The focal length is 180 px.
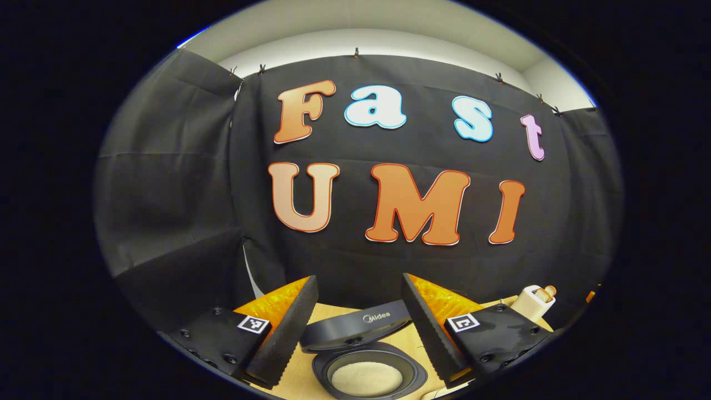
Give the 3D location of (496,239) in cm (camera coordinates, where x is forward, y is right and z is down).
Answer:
(55.3, 59.4, 18.5)

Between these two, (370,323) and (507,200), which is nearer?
(370,323)

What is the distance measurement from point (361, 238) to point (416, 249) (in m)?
0.21

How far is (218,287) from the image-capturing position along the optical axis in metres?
0.53

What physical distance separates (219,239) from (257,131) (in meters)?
0.60

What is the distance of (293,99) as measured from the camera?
2.098ft

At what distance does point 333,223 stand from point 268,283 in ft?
2.06

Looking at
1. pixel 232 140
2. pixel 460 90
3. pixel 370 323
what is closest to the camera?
pixel 370 323

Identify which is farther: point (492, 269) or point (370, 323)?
point (492, 269)

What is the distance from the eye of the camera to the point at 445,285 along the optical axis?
0.61 meters

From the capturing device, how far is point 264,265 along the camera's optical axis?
82.4 centimetres

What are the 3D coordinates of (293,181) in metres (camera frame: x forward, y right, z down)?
(0.682, -0.252, -0.090)

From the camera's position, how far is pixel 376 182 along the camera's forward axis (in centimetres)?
61.1

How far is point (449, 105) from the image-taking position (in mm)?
542

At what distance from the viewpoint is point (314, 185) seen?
0.66m

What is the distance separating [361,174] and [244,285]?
0.89 metres

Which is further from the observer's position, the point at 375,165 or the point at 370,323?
the point at 375,165

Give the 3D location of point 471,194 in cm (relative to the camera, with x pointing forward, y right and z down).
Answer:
(56.2, 43.4, -2.7)

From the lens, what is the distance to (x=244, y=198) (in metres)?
0.74

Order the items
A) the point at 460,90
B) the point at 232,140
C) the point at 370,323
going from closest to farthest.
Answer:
the point at 370,323, the point at 460,90, the point at 232,140

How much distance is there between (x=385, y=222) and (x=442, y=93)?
2.139 feet

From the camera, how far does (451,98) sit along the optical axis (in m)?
0.54

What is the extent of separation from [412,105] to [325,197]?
1.742 ft
